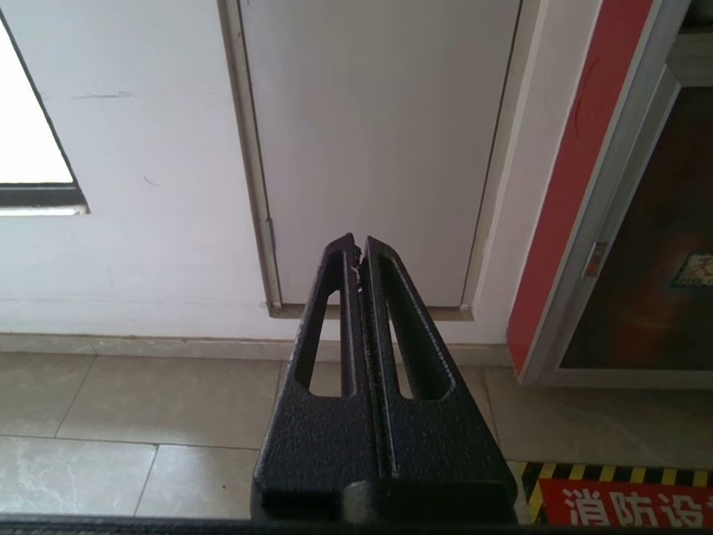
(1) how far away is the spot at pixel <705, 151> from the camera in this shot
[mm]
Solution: Around 828 millimeters.
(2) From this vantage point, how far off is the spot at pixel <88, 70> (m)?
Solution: Around 0.92 meters.
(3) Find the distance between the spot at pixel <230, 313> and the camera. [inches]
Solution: Around 53 inches.
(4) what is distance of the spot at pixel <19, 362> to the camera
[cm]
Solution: Around 142 centimeters.
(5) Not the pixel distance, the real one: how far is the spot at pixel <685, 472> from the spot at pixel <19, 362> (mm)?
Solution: Around 1870 millimeters.
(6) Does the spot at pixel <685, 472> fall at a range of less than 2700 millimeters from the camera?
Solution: Yes.
